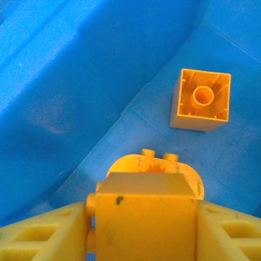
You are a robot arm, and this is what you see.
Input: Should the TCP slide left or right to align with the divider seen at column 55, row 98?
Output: My answer: left.
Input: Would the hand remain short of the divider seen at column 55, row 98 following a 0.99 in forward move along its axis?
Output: No
